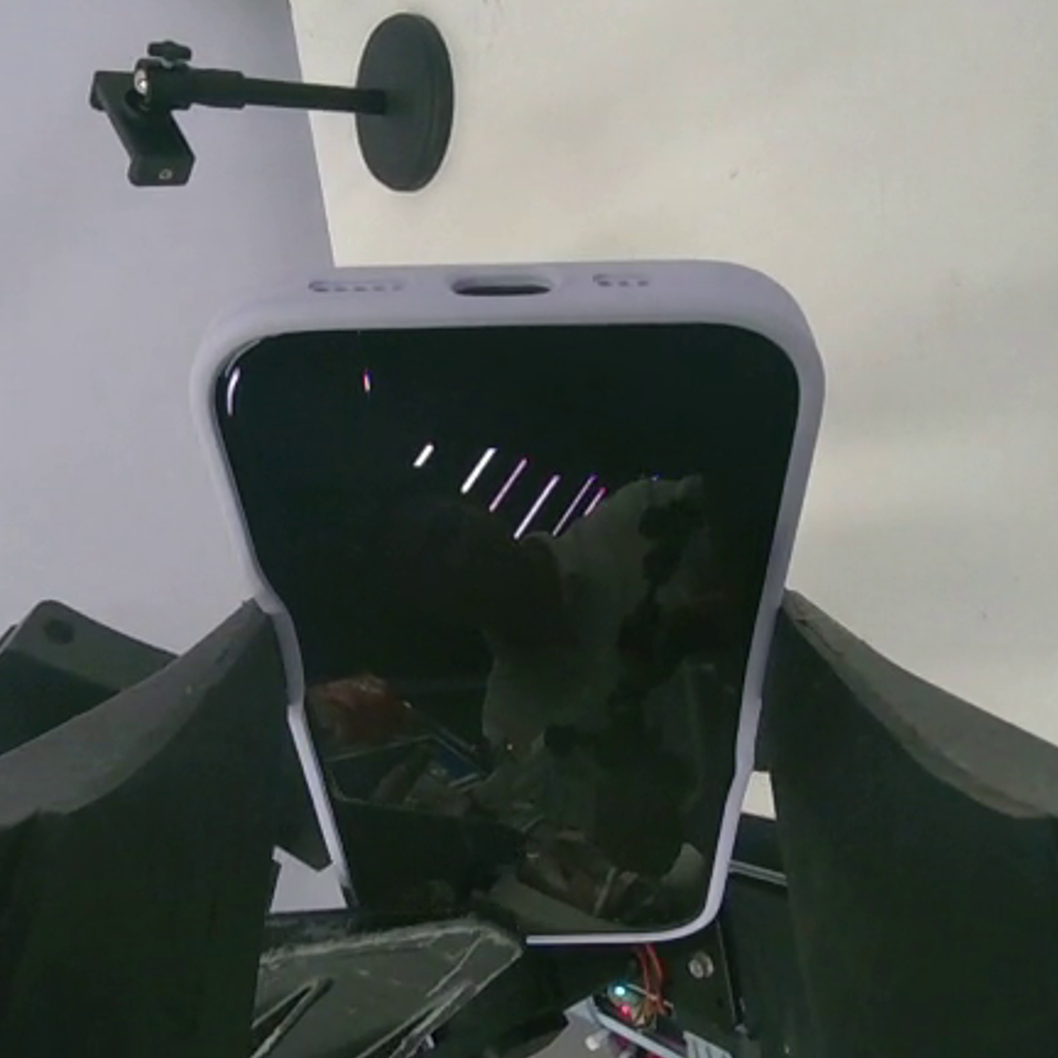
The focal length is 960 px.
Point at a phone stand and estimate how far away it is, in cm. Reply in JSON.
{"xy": [400, 101], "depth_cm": 63.5}
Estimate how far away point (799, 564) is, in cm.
43.5
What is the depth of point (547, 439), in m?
0.12
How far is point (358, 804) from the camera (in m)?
0.16
